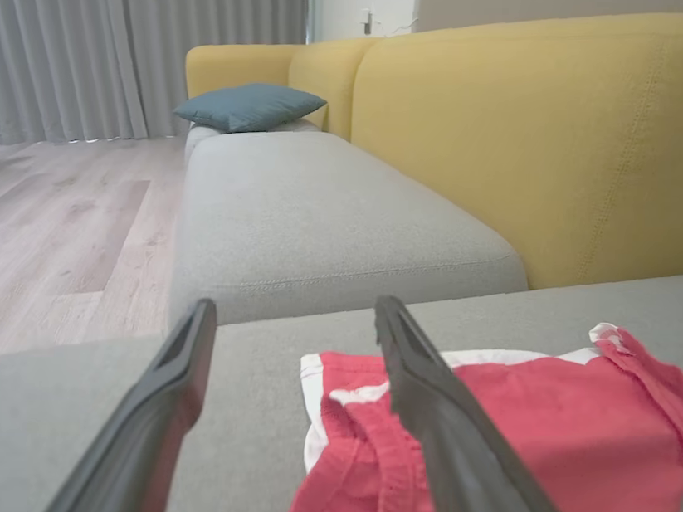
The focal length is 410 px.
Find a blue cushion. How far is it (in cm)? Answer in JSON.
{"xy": [248, 105], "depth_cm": 155.9}
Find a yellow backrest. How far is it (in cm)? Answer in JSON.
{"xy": [558, 142], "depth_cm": 61.2}
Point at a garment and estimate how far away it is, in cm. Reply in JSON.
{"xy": [550, 449], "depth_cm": 20.2}
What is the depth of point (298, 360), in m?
0.353
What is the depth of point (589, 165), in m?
0.567
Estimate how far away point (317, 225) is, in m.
0.660
